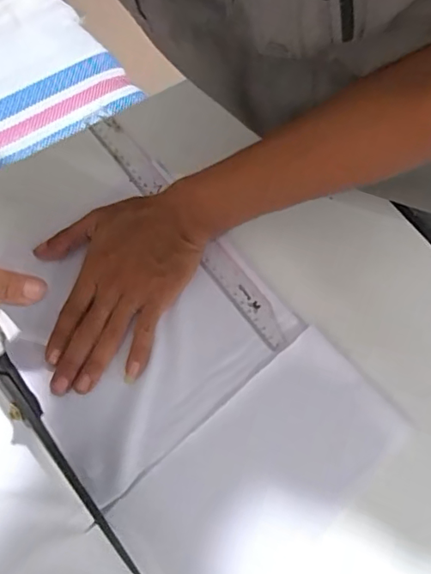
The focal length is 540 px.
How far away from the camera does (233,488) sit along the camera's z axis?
0.44 metres

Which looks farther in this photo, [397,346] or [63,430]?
[397,346]

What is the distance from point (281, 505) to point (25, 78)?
1.759ft

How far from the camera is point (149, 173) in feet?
1.72

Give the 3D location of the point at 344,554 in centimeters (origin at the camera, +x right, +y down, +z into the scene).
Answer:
(9.6, 19.9, 43.1)

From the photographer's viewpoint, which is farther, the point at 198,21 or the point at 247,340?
the point at 247,340

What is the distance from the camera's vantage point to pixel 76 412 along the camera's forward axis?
43.6 centimetres

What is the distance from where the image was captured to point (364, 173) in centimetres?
39.5

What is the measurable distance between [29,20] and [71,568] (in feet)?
2.02

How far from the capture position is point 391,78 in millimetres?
371

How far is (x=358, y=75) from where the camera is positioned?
0.38m

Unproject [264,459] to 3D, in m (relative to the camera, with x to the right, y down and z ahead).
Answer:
(0.038, 0.136, 0.449)

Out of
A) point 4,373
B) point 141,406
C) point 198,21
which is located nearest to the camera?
point 198,21

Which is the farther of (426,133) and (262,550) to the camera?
(262,550)

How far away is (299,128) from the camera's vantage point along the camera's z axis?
1.354ft

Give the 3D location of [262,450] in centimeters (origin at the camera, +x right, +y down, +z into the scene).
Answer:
(3.7, 12.9, 45.1)

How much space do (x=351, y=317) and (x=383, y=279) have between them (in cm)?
5.1

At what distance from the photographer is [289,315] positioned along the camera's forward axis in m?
0.49

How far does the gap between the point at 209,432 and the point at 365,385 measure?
13.8 cm

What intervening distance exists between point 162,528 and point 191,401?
0.306 ft

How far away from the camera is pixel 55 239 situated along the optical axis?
18.70 inches

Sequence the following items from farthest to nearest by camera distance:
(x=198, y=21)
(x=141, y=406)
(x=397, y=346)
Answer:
(x=397, y=346)
(x=141, y=406)
(x=198, y=21)

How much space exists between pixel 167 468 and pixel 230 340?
115 mm
